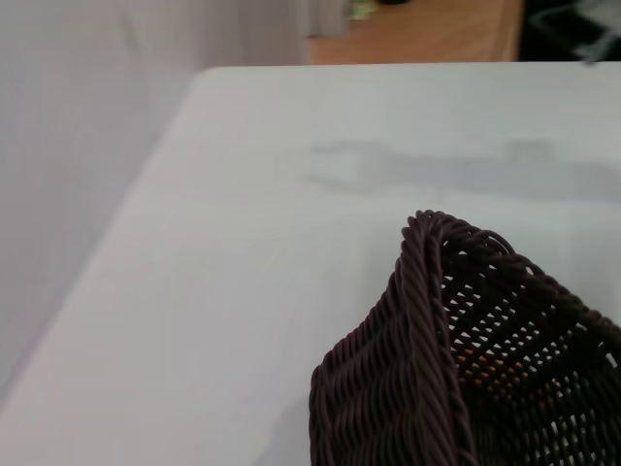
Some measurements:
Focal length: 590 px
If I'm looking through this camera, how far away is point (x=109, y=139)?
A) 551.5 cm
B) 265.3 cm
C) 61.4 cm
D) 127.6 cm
C
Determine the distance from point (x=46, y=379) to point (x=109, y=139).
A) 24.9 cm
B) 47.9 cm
A
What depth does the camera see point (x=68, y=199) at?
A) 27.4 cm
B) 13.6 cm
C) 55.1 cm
C
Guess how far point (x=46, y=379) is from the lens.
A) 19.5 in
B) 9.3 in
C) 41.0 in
A
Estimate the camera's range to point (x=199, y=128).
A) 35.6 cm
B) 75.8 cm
B
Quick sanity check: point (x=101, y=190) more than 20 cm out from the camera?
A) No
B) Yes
B
